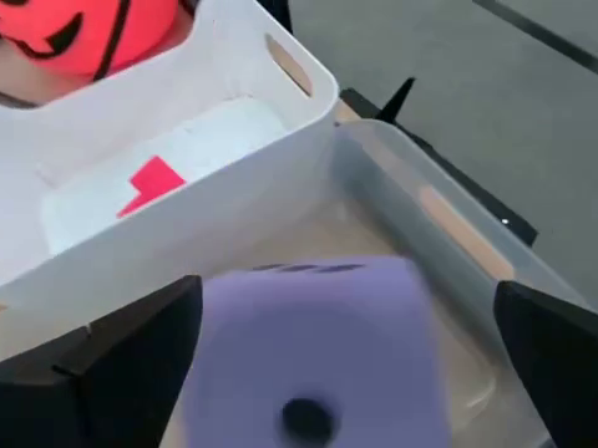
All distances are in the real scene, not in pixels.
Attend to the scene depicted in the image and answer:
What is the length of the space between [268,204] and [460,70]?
57.21 inches

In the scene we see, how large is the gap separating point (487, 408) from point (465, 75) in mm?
1461

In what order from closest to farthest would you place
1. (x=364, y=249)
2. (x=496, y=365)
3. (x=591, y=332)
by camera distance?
(x=591, y=332)
(x=496, y=365)
(x=364, y=249)

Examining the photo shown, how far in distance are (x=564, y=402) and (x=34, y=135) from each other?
0.974 feet

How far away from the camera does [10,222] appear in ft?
0.790

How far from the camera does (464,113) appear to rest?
1320 millimetres

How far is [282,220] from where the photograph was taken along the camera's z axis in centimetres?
24.3

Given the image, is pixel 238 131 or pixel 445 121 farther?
pixel 445 121

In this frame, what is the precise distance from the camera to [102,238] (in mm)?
173

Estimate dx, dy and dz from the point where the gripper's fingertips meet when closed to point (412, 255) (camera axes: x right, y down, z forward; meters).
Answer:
(0.050, -0.001, 0.117)

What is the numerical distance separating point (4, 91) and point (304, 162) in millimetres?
322

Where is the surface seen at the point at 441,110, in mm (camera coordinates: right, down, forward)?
(478, -381, 1337)

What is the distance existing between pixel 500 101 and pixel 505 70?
0.538ft

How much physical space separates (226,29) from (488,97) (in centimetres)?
131.1

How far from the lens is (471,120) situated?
1.299 m

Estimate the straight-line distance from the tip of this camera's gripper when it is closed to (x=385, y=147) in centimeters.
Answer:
11.4

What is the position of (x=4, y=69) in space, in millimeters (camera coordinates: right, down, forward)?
(-276, -145, 387)

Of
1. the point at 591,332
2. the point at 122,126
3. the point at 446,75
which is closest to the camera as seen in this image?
the point at 591,332

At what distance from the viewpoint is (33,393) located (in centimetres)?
5.2

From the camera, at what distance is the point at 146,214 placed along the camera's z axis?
175 mm

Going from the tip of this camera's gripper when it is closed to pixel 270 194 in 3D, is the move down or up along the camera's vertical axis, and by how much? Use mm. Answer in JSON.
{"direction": "up", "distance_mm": 34}

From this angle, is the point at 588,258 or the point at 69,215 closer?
the point at 69,215

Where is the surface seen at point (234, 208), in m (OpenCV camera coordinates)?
(-0.032, -0.008, 0.205)

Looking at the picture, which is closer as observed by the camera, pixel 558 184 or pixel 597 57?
pixel 558 184

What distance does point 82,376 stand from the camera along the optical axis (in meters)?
0.060

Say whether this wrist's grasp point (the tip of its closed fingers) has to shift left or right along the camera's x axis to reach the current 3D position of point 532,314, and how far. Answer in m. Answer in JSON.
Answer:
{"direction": "right", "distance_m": 0.038}

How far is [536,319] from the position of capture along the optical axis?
0.087 metres
